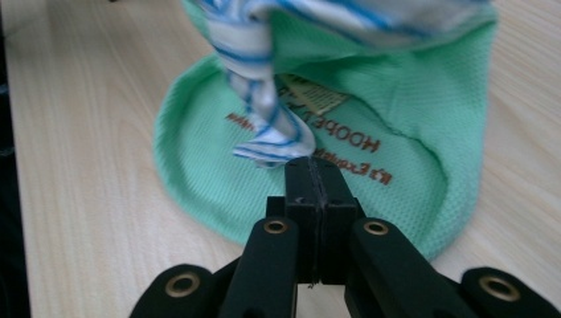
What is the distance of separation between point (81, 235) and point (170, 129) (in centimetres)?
7.3

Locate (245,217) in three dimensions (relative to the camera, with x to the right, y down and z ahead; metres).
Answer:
(-0.016, 0.027, 0.132)

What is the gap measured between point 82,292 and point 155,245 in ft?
0.13

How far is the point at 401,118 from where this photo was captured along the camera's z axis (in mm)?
147

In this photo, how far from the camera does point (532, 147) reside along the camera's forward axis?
14.0cm

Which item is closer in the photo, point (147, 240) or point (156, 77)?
point (147, 240)

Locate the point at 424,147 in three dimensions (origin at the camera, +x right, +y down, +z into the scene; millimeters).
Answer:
(73, -6, 144)

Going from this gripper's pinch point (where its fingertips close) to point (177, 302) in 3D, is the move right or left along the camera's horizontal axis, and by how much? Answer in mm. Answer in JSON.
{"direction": "left", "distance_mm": 27}

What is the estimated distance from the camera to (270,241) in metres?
0.06

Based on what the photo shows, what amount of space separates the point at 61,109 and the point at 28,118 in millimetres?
24

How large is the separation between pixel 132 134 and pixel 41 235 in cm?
7.2

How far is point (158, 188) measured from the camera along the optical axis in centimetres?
15.8

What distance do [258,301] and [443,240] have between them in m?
0.10

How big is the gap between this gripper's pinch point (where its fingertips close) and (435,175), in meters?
0.07

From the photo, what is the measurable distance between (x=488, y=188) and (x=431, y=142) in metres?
0.03

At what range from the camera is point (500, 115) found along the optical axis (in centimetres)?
15.1

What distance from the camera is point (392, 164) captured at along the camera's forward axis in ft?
0.46

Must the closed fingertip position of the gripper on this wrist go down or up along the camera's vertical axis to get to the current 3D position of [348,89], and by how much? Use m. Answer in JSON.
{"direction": "up", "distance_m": 0.047}

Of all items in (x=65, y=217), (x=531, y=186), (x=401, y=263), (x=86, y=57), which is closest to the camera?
(x=401, y=263)

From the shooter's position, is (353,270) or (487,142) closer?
(353,270)

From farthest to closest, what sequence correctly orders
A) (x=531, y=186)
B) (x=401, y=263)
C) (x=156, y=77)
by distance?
(x=156, y=77) → (x=531, y=186) → (x=401, y=263)

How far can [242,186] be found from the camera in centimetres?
14.2

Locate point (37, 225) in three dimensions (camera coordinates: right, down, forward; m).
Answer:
(-0.133, 0.036, 0.157)

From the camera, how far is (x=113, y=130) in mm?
183

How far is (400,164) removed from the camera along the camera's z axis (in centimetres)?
14.1

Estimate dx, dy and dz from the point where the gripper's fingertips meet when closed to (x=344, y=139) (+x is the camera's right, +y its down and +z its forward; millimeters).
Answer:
(25, -19, 36)
